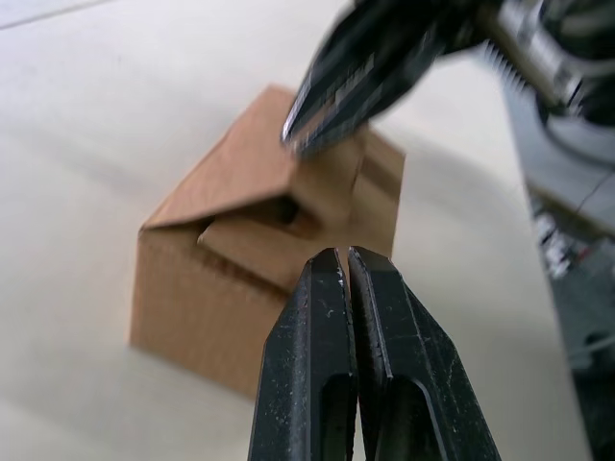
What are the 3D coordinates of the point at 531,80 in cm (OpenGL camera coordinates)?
(7.5, 5.0, -12.4)

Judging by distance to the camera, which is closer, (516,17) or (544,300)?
(516,17)

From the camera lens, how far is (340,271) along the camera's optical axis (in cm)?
7.8

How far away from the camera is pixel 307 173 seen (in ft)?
0.358

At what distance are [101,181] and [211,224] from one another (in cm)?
9.7

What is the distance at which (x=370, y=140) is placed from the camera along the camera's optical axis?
15.3 cm

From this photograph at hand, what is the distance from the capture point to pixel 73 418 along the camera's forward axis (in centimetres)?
11.0

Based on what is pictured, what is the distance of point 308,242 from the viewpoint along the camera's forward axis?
0.111 meters

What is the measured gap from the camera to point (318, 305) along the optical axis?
67 millimetres

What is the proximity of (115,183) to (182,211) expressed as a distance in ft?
0.295

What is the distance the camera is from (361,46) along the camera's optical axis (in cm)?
11.7

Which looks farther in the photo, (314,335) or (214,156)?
(214,156)

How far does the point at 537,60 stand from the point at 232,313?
4.96 inches

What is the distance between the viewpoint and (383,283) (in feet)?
0.236

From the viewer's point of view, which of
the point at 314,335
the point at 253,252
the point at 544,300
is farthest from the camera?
the point at 544,300

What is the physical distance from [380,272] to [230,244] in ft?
0.140

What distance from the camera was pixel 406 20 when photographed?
12.3 centimetres

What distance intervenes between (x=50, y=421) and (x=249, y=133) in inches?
4.13

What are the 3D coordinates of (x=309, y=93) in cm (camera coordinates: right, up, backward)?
(0.1, 3.9, -10.9)

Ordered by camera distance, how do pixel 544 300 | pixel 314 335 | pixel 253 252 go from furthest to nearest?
pixel 544 300 → pixel 253 252 → pixel 314 335

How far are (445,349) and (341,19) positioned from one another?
10.8cm

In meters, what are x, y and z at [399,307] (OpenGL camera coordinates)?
(0.016, -0.014, -0.067)

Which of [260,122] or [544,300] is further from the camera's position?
[544,300]
